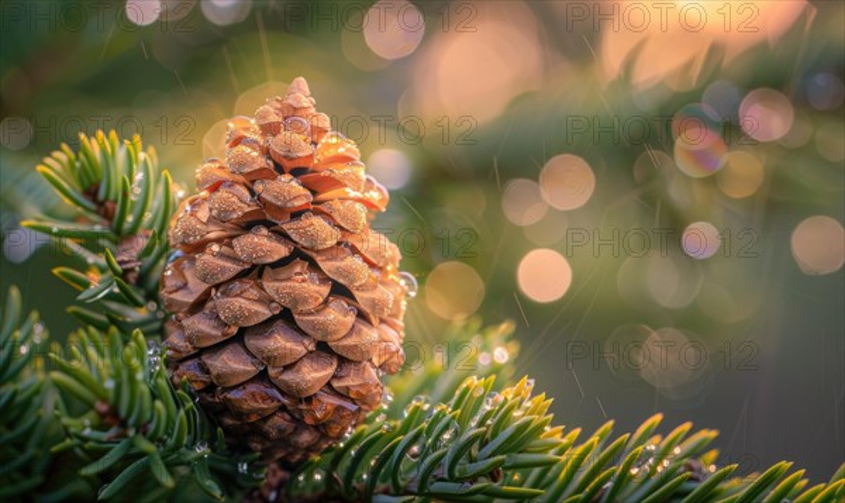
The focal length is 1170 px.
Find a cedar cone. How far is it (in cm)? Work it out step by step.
Pixel: (285, 283)
Edges: (285, 461), (293, 81)
Apparent size = sqrt((293 - 285)^2 + (461 - 81)^2) = 380 px
Real size: about 7.8 cm
Depth = focal length * real size / apparent size = 1170 * 7.8 / 380 = 24.0 cm
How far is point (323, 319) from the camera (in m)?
0.239
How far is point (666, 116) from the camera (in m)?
0.332
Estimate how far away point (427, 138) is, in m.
0.344
